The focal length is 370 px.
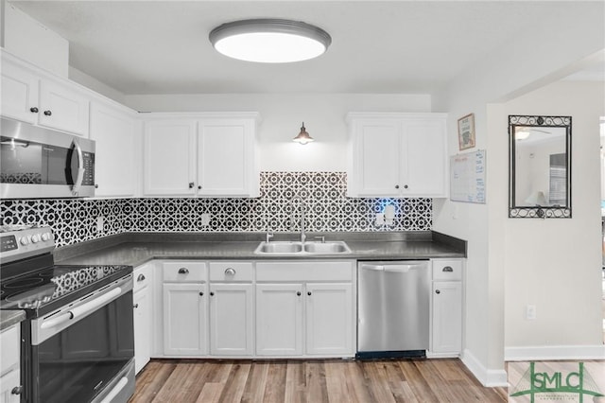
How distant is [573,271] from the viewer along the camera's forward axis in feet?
9.87

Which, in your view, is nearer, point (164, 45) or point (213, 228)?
point (164, 45)

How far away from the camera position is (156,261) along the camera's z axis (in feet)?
9.48

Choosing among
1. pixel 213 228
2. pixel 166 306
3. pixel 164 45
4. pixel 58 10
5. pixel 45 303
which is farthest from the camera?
pixel 213 228

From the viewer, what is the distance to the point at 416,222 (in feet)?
11.9

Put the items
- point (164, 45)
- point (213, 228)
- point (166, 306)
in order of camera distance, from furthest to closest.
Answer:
point (213, 228)
point (166, 306)
point (164, 45)

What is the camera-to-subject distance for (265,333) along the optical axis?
2.89 meters

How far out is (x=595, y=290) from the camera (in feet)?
9.86

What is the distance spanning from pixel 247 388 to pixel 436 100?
295cm

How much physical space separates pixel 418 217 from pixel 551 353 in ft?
5.03

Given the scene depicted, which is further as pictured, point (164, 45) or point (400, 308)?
point (400, 308)

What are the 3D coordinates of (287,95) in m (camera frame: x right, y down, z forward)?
(-0.14, -1.03, 3.56)

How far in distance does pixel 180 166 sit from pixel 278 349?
1755 mm

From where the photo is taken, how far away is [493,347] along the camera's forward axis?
2605mm

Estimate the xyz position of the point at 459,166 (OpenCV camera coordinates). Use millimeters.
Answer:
(1291, -291, 3031)

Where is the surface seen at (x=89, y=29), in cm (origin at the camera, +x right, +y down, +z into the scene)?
(-127, -102, 219)

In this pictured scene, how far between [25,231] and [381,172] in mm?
2595

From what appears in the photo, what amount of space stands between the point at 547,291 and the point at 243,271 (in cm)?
248

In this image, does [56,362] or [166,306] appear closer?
[56,362]

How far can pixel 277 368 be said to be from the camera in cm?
282

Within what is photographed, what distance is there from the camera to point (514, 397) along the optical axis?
240 centimetres

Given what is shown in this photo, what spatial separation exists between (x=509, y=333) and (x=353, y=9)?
2.76 m

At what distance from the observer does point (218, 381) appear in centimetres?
263
